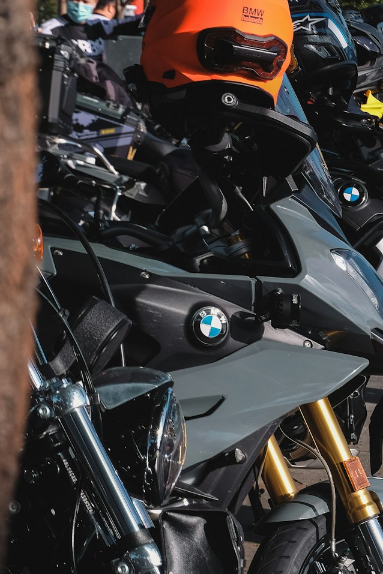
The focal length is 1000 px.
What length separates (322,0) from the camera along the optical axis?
4697mm

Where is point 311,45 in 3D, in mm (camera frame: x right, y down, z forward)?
(533, -1072, 4483)

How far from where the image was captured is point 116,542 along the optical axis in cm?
154

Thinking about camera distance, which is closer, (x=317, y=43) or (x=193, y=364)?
(x=193, y=364)

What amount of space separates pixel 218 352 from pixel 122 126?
555cm

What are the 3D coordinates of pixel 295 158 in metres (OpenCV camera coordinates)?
(0.28, -0.34, 2.68)

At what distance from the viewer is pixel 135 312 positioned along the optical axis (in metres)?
2.45

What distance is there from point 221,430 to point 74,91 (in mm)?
4611

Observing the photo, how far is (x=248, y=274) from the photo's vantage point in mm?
2655

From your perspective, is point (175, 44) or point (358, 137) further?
point (358, 137)

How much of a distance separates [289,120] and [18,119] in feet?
6.37

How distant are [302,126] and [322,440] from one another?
2.66ft

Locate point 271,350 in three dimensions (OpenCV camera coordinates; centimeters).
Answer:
(20, 16, 245)

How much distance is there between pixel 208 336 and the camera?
96.2 inches

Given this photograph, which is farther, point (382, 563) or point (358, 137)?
point (358, 137)

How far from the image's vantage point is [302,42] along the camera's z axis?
4481 mm

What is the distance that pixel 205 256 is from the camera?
273 cm

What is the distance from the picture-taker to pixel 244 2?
8.52 feet

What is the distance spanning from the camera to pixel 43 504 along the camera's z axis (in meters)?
1.86

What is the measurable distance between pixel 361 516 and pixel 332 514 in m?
0.07

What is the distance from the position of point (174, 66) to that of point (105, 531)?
1.46 m
